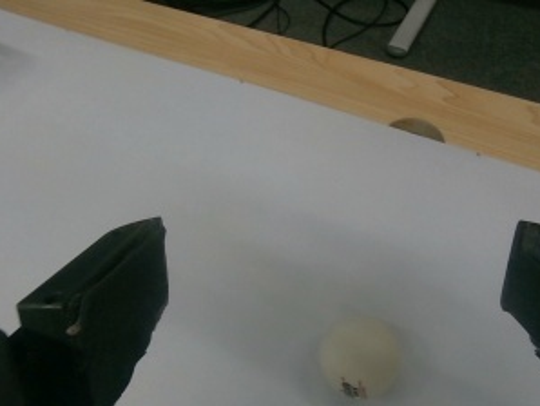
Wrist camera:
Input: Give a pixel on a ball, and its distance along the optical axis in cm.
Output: (359, 357), 18.6cm
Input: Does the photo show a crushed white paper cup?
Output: Nope
